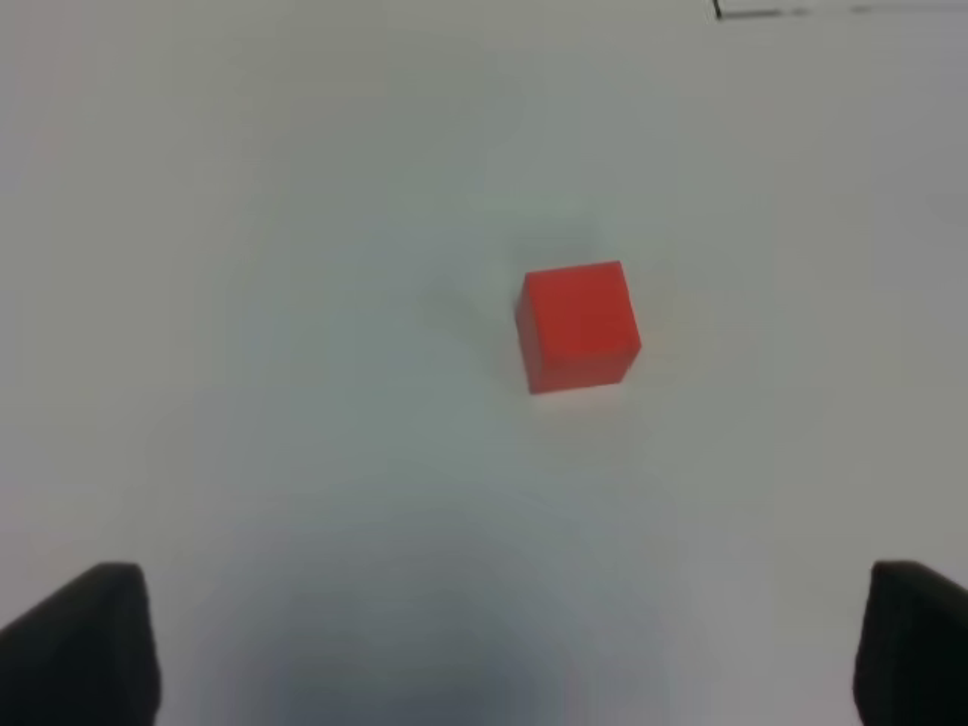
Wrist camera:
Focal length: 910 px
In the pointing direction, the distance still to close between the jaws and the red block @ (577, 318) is 23.5 centimeters.
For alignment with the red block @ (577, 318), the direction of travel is right.
